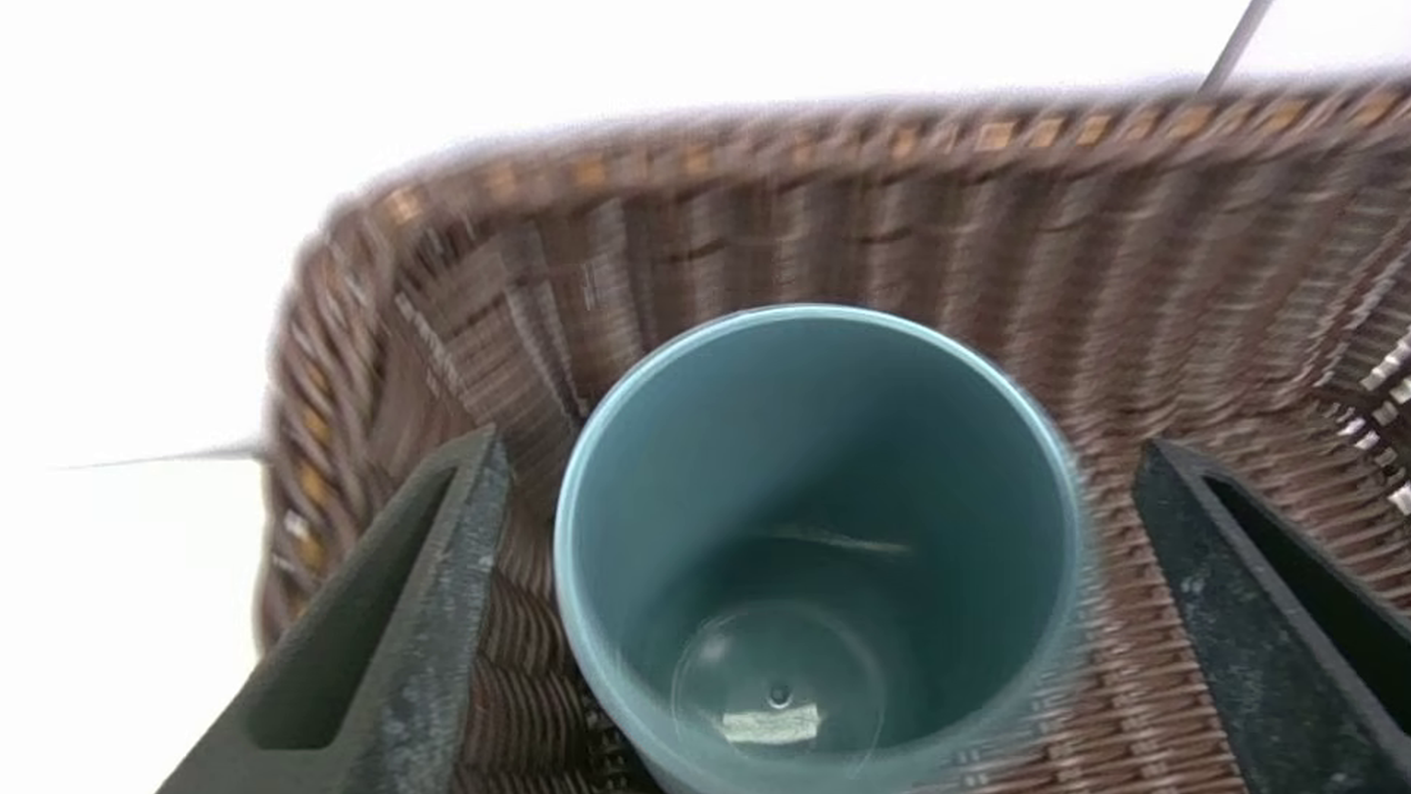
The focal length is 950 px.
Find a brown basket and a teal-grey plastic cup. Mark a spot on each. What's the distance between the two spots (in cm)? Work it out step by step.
Brown basket: at (1337, 279), depth ≈ 24.5 cm
Teal-grey plastic cup: at (783, 594), depth ≈ 24.2 cm
Difference in the image plane ≈ 16.7 cm
Depth difference = 24.5 - 24.2 = 0.3 cm
Total distance = sqrt(difference in the image plane^2 + depth difference^2) = sqrt(16.7^2 + 0.3^2) = 16.7 cm
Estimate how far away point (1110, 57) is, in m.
0.201
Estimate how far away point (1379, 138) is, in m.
0.203
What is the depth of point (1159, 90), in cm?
21.0
